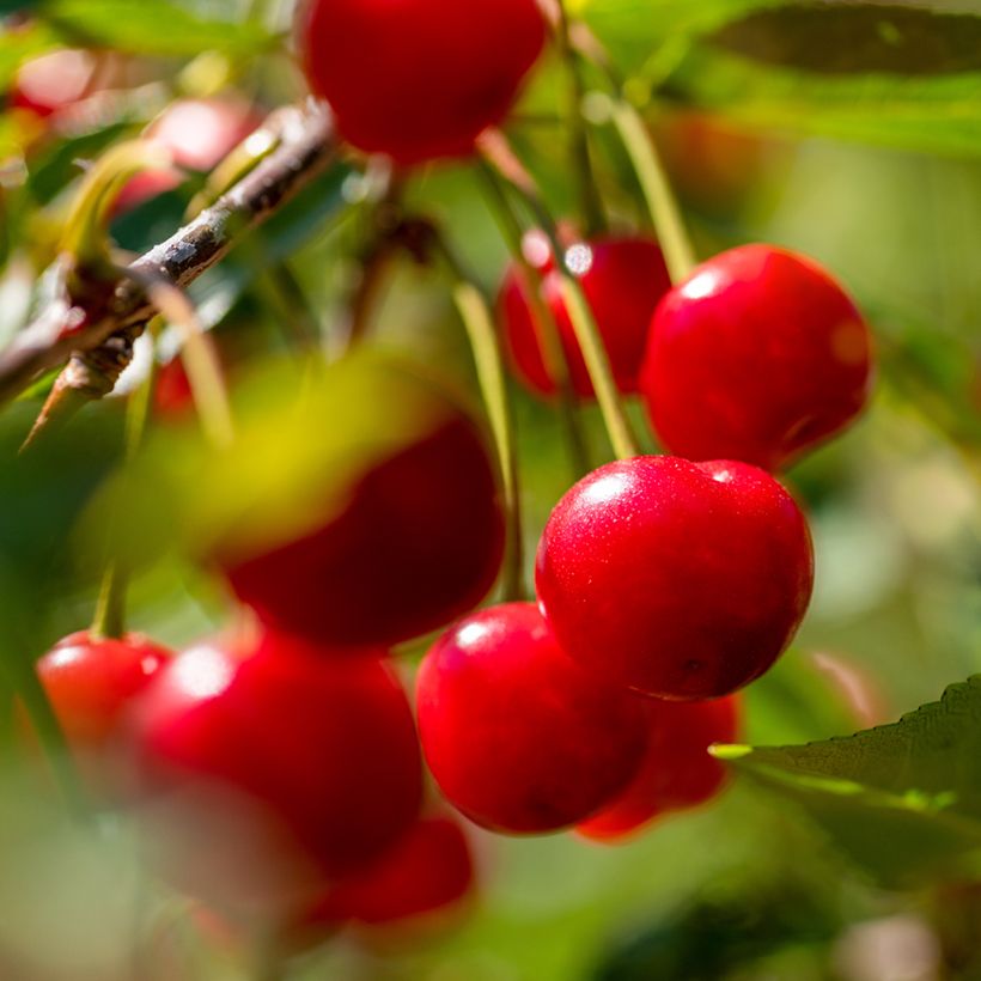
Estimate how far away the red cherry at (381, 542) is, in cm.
46.0
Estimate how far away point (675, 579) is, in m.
0.435
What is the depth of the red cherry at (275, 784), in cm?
46.5
